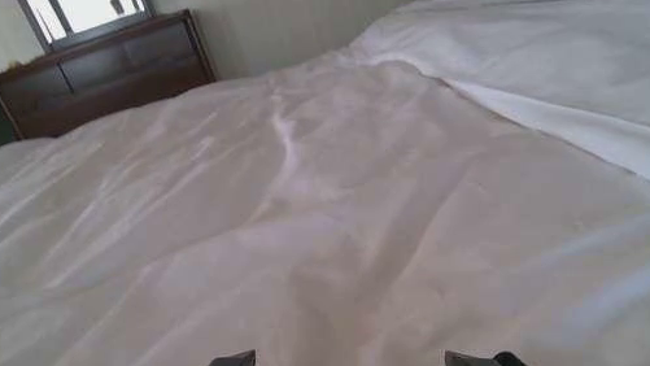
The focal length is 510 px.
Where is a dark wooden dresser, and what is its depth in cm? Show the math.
Position in the image: (153, 60)
Edge pixels: (5, 111), (201, 44)
Span in the image = √((201 - 5)² + (111 - 44)²) = 207 px
Physical span ≈ 110.3 cm
Distance = focal length × physical span / span in the image = 510 × 110.3 / 207 = 271.8 cm
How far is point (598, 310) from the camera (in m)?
0.248
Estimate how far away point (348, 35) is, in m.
3.232
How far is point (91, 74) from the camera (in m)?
2.685
